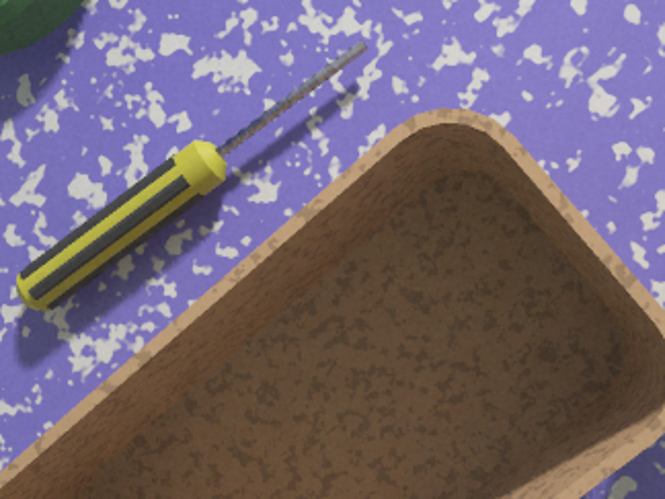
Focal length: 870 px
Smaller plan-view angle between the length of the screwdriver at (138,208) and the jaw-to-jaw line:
35 degrees
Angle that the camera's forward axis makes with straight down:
12 degrees
